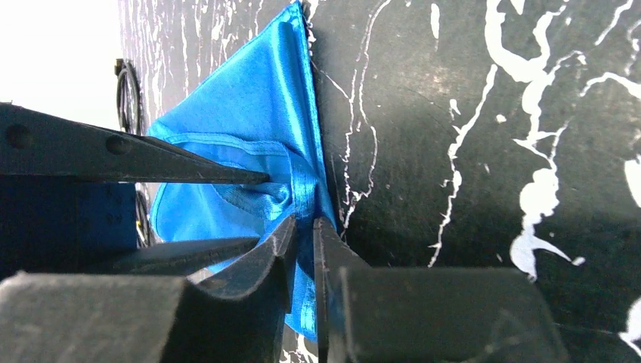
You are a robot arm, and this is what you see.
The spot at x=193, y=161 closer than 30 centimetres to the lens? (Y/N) Y
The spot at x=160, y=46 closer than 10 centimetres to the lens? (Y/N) N
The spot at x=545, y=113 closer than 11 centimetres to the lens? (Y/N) Y
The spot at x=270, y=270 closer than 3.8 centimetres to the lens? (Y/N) N
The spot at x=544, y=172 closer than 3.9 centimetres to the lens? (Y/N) N
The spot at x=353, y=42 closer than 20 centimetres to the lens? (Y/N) Y
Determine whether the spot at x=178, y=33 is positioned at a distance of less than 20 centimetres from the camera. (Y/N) N
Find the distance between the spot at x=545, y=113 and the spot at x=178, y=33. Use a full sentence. Going straight from the spot at x=545, y=113 to the spot at x=178, y=33 covers 31.8 centimetres.
